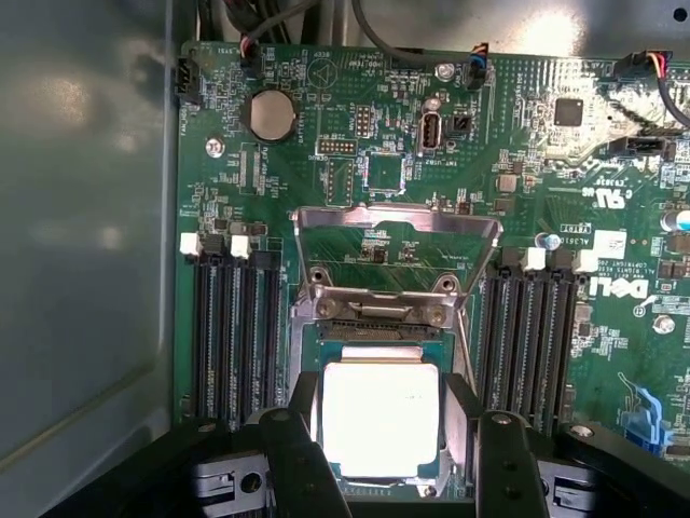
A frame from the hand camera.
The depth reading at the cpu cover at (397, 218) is 123mm.
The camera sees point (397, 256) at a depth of 181mm.
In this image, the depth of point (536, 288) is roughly 174mm.
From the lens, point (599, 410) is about 183mm away.
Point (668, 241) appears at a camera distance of 175mm.
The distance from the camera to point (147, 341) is 171mm.
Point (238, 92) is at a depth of 177mm.
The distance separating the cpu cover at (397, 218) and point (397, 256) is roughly 59mm.
